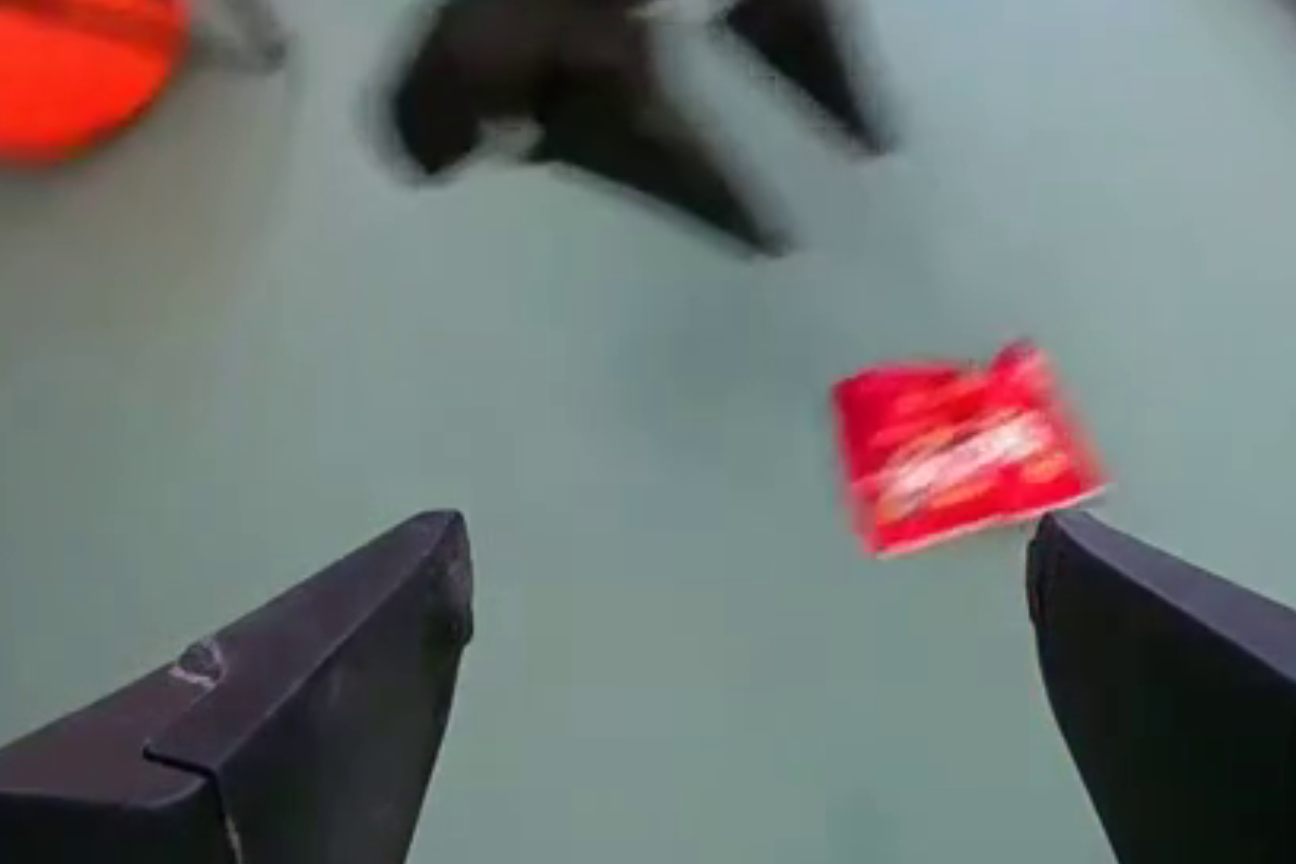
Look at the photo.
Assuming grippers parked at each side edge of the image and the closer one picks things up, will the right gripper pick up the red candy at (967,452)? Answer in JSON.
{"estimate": "yes"}
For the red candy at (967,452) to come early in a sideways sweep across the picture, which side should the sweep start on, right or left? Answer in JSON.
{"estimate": "right"}
